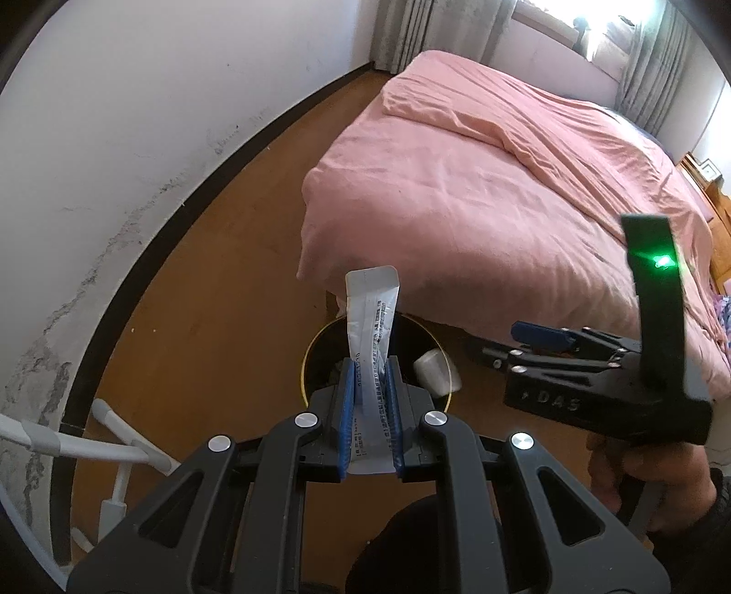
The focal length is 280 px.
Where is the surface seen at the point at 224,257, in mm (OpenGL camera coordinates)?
(-450, 127, -802)

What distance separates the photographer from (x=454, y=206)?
374 millimetres

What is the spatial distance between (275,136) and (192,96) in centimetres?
62.4

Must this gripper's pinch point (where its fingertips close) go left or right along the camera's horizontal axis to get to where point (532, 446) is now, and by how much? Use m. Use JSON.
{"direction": "right", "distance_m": 0.045}

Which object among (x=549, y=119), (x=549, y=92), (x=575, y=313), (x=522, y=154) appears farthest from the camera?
(x=549, y=92)

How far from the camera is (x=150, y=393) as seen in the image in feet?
1.83

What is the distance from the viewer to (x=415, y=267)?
1.155 feet

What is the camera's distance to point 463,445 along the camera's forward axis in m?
0.06

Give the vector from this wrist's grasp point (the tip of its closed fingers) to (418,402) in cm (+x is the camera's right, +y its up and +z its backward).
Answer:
(1.7, 0.0, 4.2)

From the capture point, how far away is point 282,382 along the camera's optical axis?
644 mm

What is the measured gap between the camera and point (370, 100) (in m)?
1.59

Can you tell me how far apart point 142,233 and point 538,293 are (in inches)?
38.94

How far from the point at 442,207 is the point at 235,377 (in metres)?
0.60

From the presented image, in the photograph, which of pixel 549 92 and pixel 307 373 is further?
pixel 549 92

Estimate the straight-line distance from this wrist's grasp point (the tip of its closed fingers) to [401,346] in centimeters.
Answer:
43.4

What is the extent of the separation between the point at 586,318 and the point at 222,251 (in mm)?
966

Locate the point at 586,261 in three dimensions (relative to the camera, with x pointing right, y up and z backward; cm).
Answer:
(37.7, 6.3, -37.1)

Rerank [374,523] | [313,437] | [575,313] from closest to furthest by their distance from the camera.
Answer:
[313,437]
[575,313]
[374,523]

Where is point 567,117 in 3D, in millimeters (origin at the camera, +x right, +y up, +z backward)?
(1204, 1080, -1096)

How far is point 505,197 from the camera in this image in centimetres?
44.9

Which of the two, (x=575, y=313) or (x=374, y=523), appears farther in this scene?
(x=374, y=523)

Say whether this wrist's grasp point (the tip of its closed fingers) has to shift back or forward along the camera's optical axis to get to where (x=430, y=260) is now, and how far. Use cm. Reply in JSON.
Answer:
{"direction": "forward", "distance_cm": 21.6}

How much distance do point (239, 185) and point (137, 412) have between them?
88.9cm

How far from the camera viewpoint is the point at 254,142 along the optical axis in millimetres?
1031

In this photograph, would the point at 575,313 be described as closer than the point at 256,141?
Yes

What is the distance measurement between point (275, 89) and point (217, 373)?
121.1 cm

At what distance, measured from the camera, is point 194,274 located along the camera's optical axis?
0.75 metres
